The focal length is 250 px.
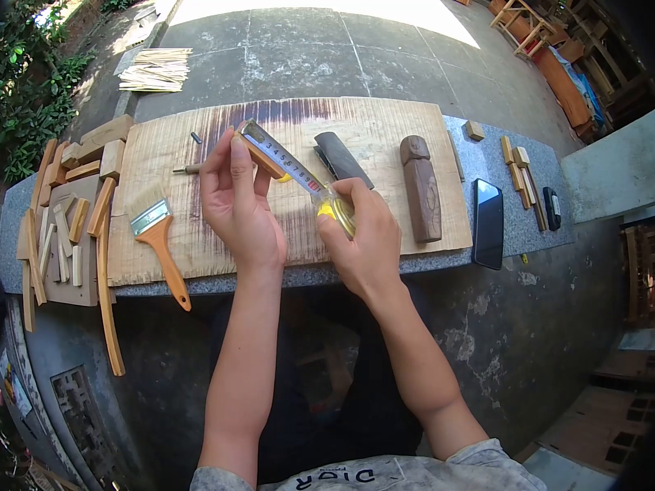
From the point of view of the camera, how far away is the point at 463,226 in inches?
14.57

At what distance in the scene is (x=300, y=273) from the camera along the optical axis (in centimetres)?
33.9

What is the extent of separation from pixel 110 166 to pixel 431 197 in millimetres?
493

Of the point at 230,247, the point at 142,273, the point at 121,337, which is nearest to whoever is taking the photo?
the point at 230,247

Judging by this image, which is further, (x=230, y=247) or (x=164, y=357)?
(x=164, y=357)

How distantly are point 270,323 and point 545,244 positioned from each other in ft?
2.093

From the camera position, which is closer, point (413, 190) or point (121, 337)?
point (413, 190)

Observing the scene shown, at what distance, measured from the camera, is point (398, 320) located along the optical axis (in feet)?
0.898

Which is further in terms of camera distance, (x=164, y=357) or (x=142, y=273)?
(x=164, y=357)

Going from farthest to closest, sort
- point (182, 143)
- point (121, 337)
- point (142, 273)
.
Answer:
point (121, 337) > point (182, 143) > point (142, 273)

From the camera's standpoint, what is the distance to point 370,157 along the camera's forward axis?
0.362 meters

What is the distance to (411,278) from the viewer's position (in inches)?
40.23

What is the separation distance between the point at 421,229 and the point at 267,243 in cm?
20.5

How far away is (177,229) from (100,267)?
151 mm

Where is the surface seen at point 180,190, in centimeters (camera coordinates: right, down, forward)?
(-20.7, -7.9, 30.9)

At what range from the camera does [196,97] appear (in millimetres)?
1300

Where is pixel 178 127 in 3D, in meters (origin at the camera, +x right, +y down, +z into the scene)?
(-0.237, -0.191, 0.321)

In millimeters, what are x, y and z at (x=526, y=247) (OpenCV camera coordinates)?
(438, 4, 426)

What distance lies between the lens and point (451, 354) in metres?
1.040

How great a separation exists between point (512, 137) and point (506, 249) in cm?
31.8

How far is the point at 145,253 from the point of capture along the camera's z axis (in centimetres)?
28.7

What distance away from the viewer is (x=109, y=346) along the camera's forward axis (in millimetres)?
247

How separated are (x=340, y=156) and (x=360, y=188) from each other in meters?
0.078
